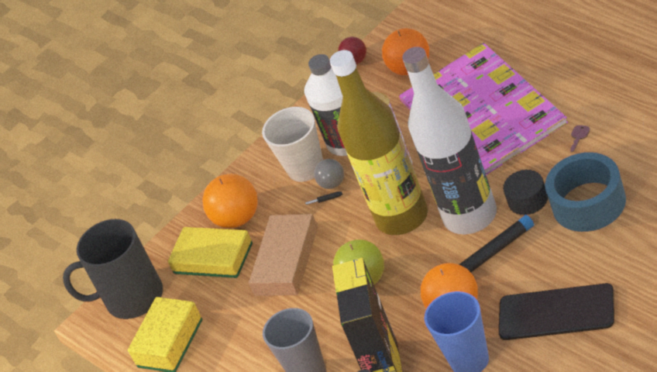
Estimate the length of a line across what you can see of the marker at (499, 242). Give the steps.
True size ≈ 11.3 cm
Edges: (465, 268), (531, 219)
Size in pixels = √((531 − 465)² + (268 − 219)²) = 82 px
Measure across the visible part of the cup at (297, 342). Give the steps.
True size ≈ 6.1 cm
Edges: (270, 350), (316, 337)
Size in pixels = √((316 − 270)² + (350 − 337)²) = 48 px
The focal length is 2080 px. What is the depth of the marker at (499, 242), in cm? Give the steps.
Distance from the camera = focal length × true size ÷ size in pixels = 2080 × 11.3 ÷ 82 = 286.6 cm
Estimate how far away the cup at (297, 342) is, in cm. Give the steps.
Distance from the camera = focal length × true size ÷ size in pixels = 2080 × 6.1 ÷ 48 = 264.3 cm
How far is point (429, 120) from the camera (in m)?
2.676
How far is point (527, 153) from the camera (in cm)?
288.6
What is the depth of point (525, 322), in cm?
266.7
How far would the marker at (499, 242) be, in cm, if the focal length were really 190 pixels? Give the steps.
Distance from the camera = focal length × true size ÷ size in pixels = 190 × 11.3 ÷ 82 = 26.2 cm
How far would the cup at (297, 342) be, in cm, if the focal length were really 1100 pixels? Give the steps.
Distance from the camera = focal length × true size ÷ size in pixels = 1100 × 6.1 ÷ 48 = 139.8 cm
